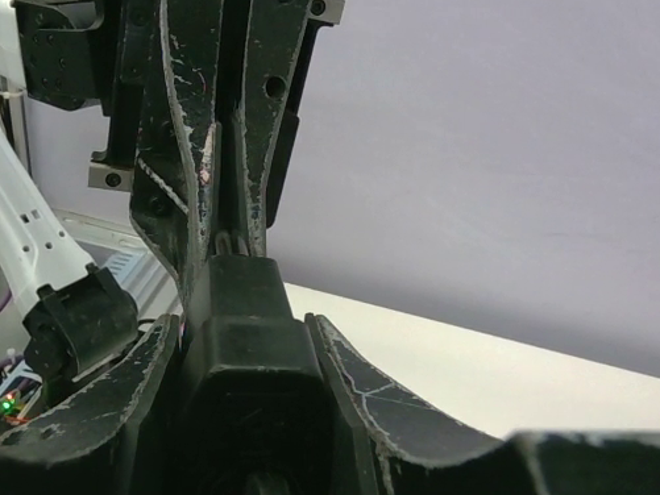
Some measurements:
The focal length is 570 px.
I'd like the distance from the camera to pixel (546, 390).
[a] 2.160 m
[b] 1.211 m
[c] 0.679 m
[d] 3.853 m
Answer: c
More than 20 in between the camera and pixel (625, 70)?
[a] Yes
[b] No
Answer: a
